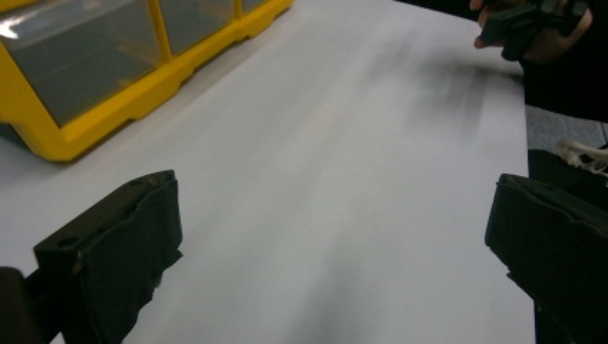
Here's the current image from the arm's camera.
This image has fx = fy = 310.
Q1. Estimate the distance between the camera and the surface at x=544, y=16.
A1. 0.255 m

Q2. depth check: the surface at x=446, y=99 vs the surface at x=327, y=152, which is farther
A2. The surface at x=446, y=99

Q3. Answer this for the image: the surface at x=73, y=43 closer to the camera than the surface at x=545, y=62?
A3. Yep

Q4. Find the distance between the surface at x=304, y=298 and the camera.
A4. 0.188 m

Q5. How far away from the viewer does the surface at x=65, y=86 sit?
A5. 0.217 m

